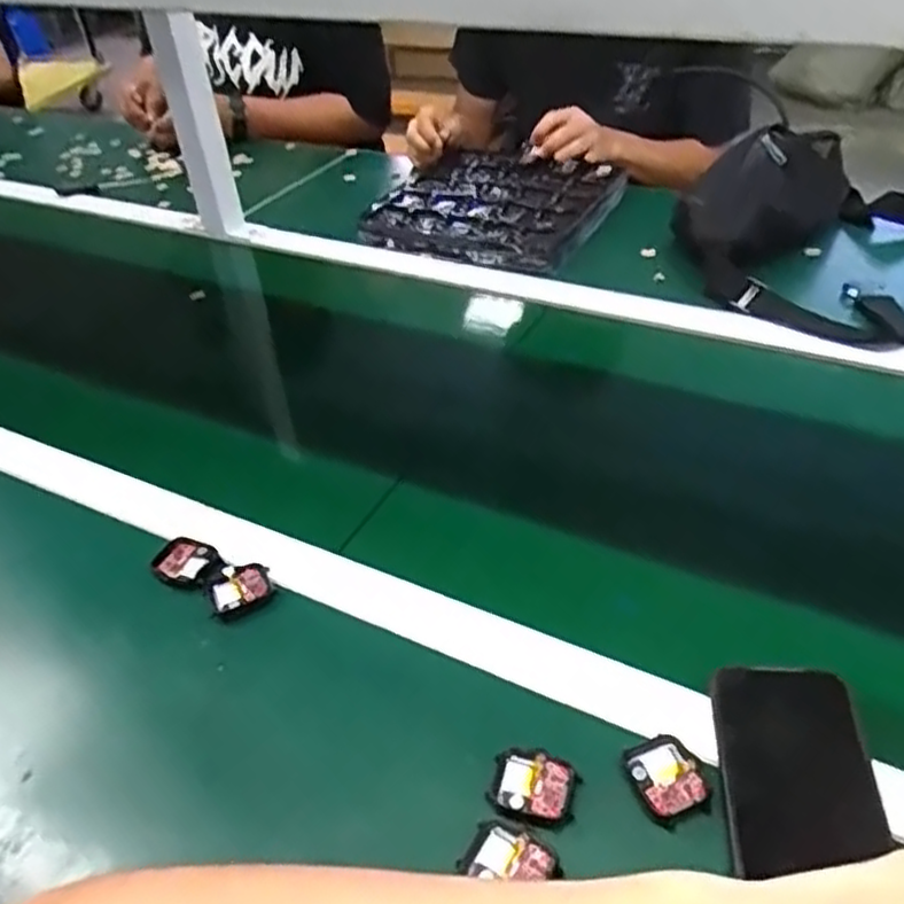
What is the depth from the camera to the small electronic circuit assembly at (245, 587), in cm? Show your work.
Opposite edges: (210, 598), (270, 578)
Real span across the line of sight ≈ 4.6 cm
Span in pixels = √((270 − 210)² + (598 − 578)²) = 63 px
Focal length ≈ 820 px
Distance = focal length × real span / span in pixels = 820 × 4.6 / 63 = 59.9 cm
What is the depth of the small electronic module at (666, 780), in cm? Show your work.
Opposite edges: (631, 747), (673, 825)
Real span across the line of sight ≈ 4.9 cm
Span in pixels = √((673 − 631)² + (825 − 747)²) = 89 px
Distance = focal length × real span / span in pixels = 820 × 4.9 / 89 = 45.1 cm
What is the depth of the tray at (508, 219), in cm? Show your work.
Opposite edges: (358, 237), (626, 178)
Real span across the line of sight ≈ 36.7 cm
Span in pixels = √((626 − 358)² + (237 − 178)²) = 274 px
Distance = focal length × real span / span in pixels = 820 × 36.7 / 274 = 109.8 cm
